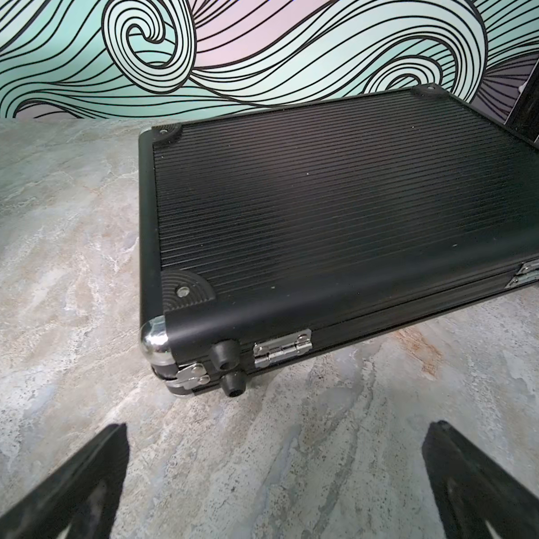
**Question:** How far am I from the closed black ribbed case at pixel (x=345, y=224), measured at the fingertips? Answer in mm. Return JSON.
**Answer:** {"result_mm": 125}

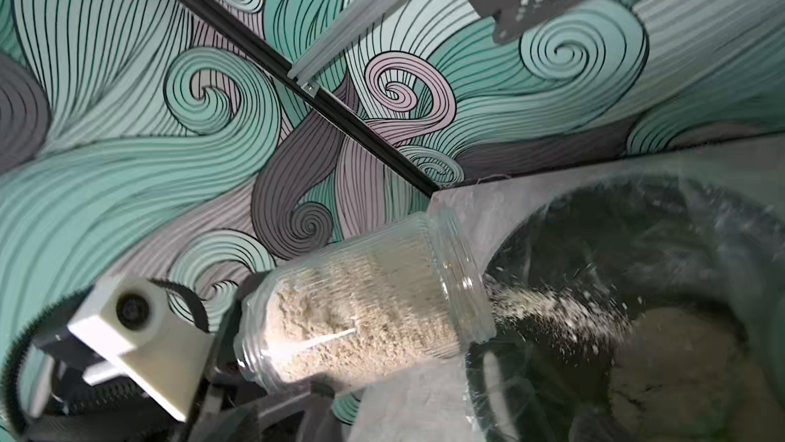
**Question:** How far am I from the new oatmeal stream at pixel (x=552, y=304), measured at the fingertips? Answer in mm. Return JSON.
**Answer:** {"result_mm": 267}

